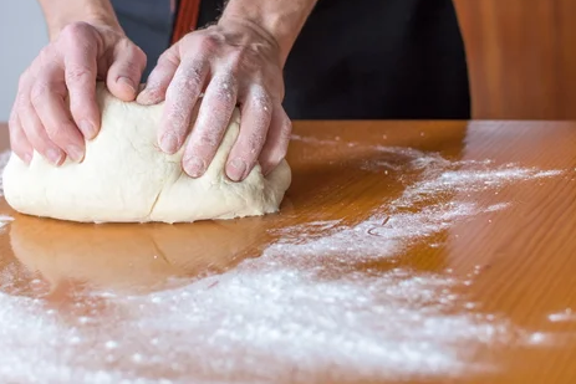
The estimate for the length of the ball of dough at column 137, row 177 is 0.28m.
